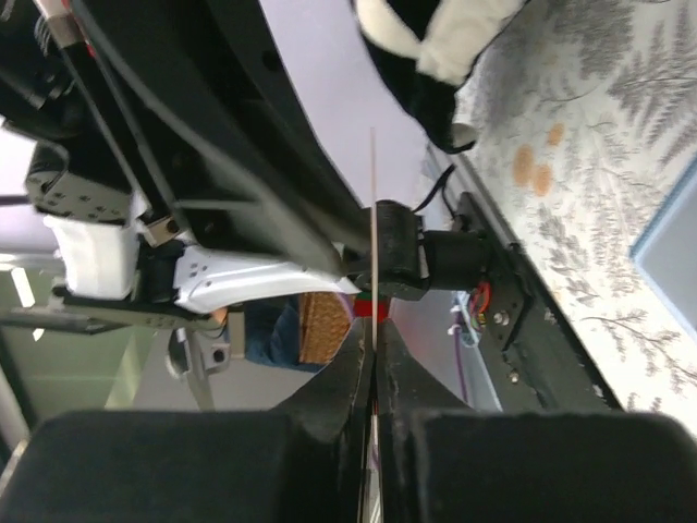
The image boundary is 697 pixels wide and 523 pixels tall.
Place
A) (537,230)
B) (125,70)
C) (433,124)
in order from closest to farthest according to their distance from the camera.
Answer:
(125,70) < (537,230) < (433,124)

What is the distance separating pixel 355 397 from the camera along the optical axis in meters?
0.083

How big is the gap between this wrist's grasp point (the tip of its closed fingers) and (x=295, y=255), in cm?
4.1

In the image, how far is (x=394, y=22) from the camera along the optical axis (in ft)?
1.199

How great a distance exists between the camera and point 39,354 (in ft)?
7.734

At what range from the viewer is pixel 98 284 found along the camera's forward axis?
0.446 m

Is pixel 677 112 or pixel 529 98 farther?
pixel 529 98

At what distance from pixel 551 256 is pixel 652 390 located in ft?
0.459

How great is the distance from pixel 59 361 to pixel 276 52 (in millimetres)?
2672

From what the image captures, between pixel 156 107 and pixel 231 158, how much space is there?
0.089 feet

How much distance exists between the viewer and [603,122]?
318mm

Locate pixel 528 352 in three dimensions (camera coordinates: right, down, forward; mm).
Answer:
(157, 79, 399)

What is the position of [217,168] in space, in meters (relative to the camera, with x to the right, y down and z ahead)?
(-0.048, -0.034, 0.177)

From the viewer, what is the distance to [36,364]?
2.388 metres

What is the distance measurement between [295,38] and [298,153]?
0.533 metres

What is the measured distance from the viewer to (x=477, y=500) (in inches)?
1.16

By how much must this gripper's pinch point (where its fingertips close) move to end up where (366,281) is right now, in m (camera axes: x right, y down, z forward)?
(0.008, -0.001, 0.286)

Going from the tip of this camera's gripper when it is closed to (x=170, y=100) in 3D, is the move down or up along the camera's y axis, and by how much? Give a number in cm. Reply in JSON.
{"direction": "up", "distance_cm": 7.0}

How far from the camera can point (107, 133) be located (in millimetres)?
189

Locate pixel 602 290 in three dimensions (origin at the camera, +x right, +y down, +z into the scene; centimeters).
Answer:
(17.4, 2.0, 31.0)

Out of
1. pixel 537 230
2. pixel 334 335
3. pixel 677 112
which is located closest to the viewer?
pixel 677 112

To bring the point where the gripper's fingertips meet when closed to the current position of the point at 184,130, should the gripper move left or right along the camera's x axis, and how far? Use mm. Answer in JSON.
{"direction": "left", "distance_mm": 62}

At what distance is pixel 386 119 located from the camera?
0.711 metres

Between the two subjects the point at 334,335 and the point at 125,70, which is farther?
the point at 334,335

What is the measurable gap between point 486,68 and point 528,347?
1.054ft

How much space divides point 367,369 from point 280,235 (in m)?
0.084

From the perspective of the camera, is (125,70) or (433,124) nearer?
(125,70)
